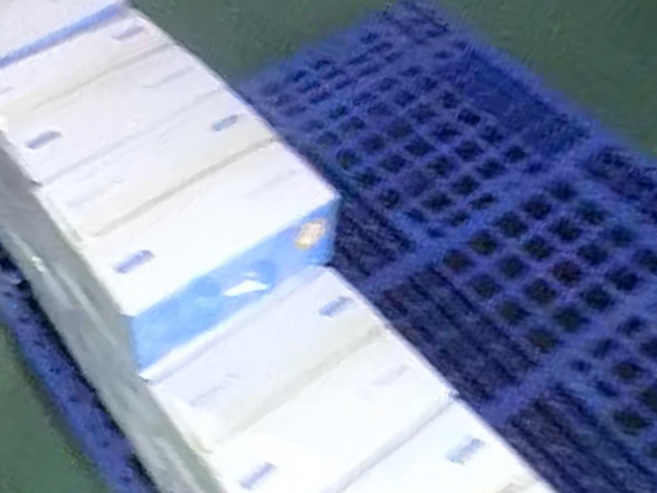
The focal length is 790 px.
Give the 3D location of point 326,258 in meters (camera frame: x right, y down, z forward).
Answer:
(-0.004, 0.013, 0.876)

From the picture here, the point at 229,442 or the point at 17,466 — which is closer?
the point at 229,442

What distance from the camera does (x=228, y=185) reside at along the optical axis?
0.785 meters

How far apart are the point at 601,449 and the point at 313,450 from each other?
57.0 centimetres

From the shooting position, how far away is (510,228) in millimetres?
1406

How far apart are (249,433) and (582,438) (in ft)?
1.973

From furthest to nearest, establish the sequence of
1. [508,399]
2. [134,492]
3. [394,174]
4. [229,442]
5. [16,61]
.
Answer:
[394,174] > [508,399] > [134,492] > [16,61] > [229,442]

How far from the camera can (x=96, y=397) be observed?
1140mm

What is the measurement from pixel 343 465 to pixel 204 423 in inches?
5.53

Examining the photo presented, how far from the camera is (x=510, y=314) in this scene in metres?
1.313

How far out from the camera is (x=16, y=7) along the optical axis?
0.934m

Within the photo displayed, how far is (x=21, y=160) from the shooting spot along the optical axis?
31.05 inches

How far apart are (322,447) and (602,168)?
924 millimetres

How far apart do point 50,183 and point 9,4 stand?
1.012 ft

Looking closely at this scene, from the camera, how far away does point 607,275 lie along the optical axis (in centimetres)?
135.5

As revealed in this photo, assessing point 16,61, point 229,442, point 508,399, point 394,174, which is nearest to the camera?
point 229,442

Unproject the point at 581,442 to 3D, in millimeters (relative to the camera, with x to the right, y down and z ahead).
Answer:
(349, 275, 1176)

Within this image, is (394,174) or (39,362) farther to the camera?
(394,174)

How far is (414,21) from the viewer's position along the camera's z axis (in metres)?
1.691

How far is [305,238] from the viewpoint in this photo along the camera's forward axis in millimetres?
815

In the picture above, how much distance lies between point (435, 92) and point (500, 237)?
0.343m

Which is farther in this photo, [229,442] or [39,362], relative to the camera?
[39,362]

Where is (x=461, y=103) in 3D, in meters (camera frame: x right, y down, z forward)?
(0.246, -0.271, 1.561)
